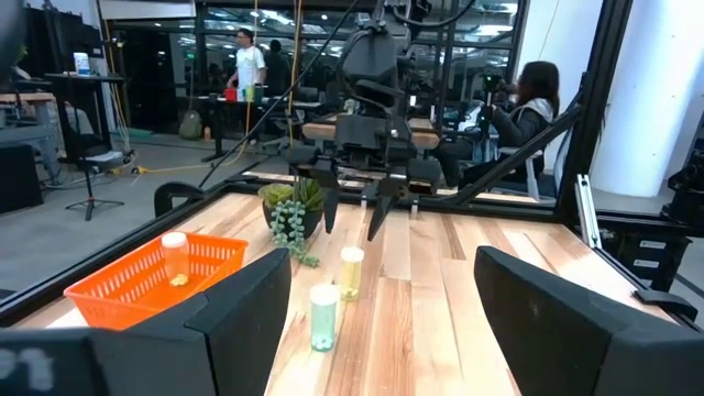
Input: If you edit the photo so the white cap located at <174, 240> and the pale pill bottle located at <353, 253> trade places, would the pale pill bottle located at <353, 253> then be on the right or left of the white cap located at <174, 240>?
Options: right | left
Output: left
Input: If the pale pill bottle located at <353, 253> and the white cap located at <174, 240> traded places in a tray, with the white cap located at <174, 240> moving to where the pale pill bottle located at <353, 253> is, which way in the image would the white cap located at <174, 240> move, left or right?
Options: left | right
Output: right
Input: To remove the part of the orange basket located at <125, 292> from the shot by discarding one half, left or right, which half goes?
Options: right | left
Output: left
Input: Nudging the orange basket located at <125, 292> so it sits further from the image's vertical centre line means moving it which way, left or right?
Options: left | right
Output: left
